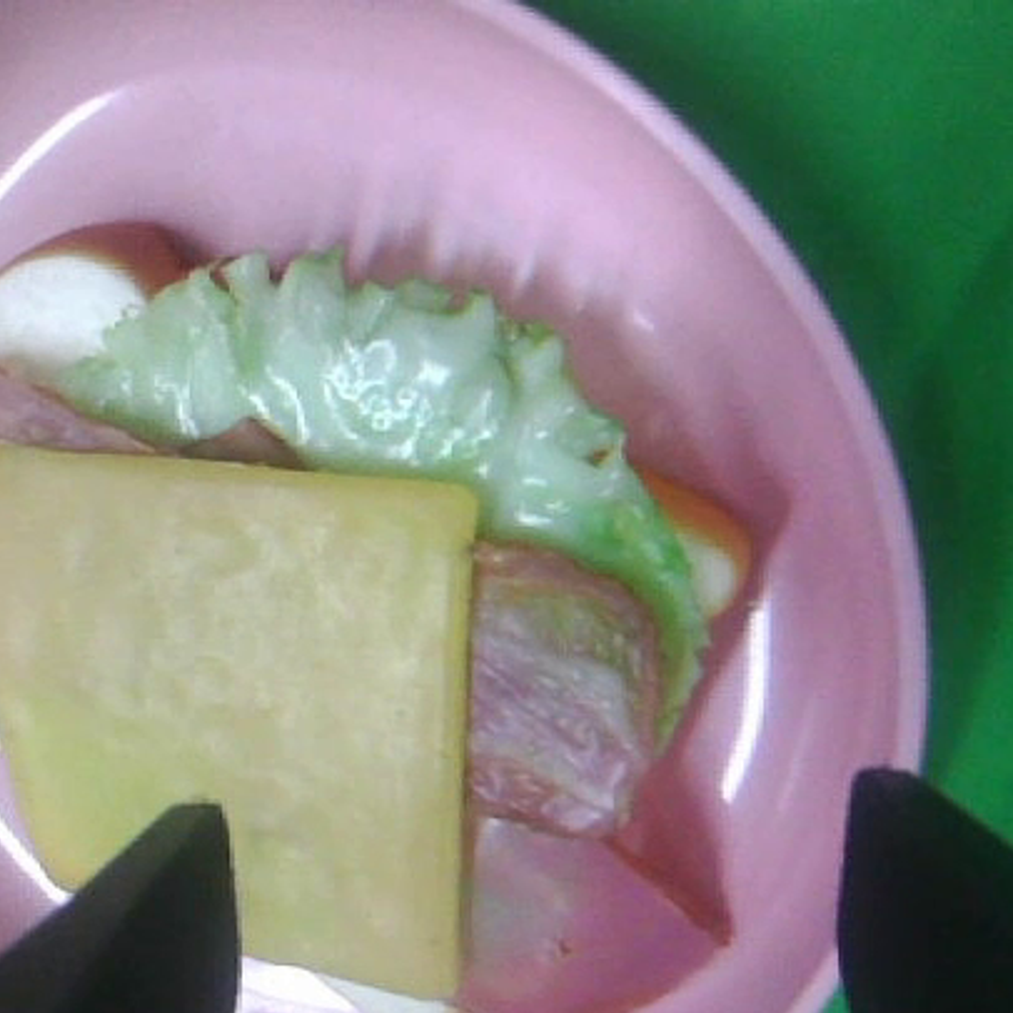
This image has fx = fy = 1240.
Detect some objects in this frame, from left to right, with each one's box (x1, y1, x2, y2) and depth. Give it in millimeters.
green lettuce leaf: [57, 250, 709, 736]; 182 mm
pink ham slice: [469, 544, 659, 836]; 187 mm

